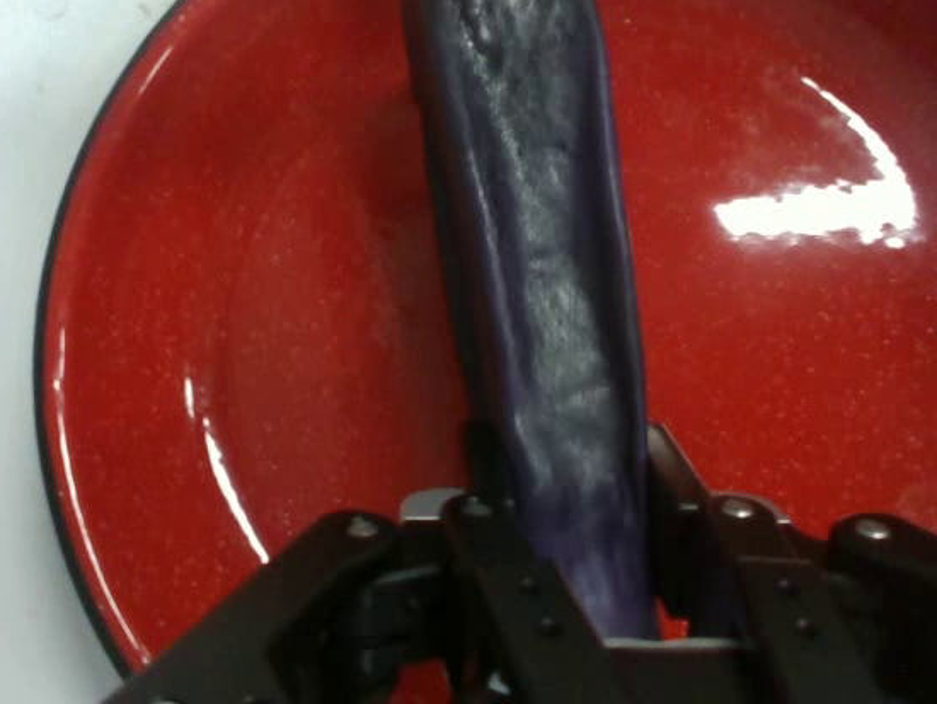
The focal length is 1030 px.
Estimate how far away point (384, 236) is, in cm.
25.9
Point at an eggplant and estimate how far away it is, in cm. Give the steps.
Position in the image: (500, 12)
Endpoints: (447, 290), (631, 262)
Apparent size = √((631 - 447)² + (290 - 262)²) = 186 px
Real size ≈ 3.3 cm
Depth = focal length · real size / apparent size = 1030 · 3.3 / 186 = 18.3 cm
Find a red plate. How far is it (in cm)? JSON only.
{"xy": [246, 367], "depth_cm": 25.4}
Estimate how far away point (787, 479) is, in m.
0.233
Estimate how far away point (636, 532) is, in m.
0.167
